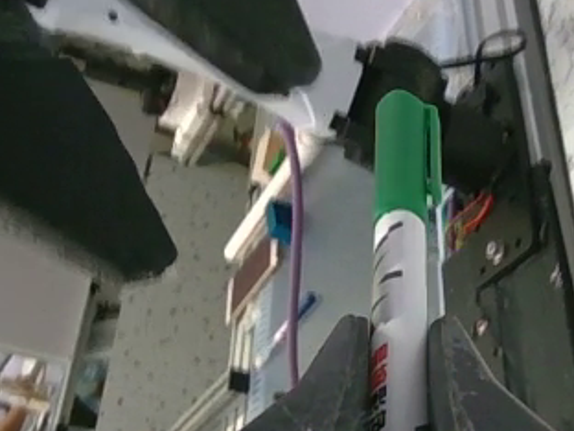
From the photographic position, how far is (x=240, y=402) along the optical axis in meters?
0.940

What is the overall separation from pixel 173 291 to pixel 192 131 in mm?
1052

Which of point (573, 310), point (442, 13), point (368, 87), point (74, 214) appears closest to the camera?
point (74, 214)

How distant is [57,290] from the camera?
2.449 meters

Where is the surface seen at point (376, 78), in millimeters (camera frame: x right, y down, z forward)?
(60, -89, 519)

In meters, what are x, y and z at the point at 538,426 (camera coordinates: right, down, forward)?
(0.029, 0.024, 0.087)

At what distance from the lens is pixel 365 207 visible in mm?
805

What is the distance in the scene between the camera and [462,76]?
685 mm

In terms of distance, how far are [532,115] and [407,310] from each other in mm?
487

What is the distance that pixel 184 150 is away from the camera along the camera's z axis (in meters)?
1.585

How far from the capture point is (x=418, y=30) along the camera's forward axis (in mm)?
825

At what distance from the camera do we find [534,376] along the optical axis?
0.484 meters

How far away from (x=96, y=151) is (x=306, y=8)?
757 millimetres

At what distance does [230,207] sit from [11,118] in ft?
8.462

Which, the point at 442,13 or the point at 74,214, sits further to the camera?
the point at 442,13

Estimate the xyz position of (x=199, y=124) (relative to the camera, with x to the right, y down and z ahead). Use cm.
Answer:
(-15.8, -17.1, 154.7)

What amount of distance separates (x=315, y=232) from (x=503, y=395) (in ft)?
2.670

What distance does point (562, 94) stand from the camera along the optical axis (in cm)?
55.4

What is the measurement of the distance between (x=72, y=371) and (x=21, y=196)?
235.8 centimetres

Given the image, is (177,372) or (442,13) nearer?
(442,13)

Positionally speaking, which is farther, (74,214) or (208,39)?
(74,214)

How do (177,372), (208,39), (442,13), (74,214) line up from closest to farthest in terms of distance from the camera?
(208,39) → (74,214) → (442,13) → (177,372)

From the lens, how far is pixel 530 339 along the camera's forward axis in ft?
1.632
